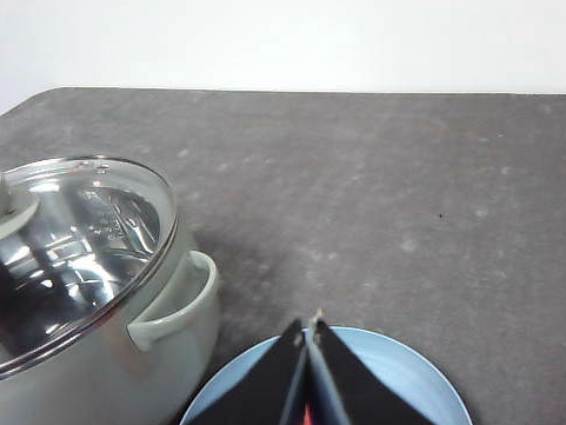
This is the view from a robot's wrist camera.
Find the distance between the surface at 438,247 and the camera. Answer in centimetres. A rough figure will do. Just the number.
50
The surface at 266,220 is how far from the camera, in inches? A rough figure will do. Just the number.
23
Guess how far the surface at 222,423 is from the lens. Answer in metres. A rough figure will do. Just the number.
0.08
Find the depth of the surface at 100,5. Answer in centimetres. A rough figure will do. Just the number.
90
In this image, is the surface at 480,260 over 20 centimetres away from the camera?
Yes.
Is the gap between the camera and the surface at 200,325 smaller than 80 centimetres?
Yes.
